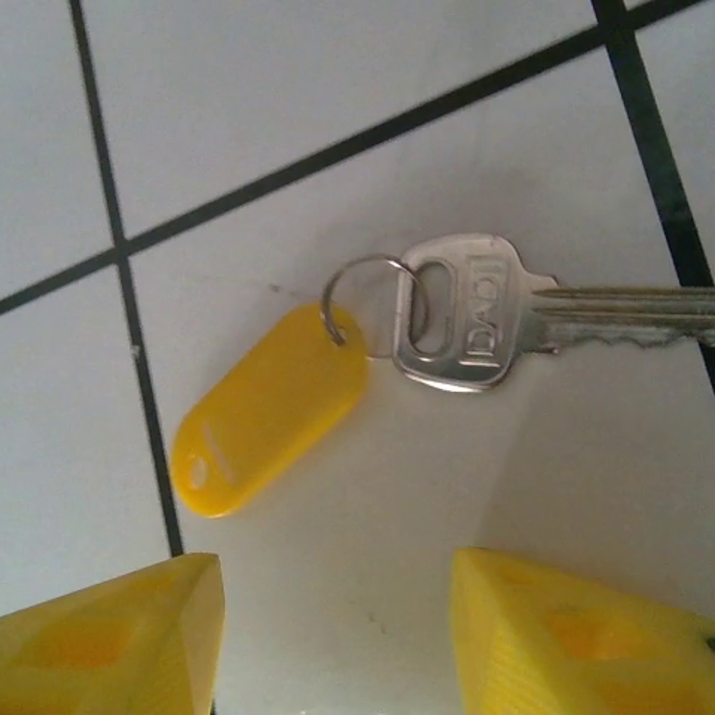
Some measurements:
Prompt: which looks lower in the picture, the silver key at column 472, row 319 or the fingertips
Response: the fingertips

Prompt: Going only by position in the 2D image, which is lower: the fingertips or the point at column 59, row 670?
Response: the point at column 59, row 670

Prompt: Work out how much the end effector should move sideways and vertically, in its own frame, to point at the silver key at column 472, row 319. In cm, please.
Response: 2.2 to the right, 3.7 up

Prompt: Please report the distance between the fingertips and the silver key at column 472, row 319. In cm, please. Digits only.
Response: 4.7

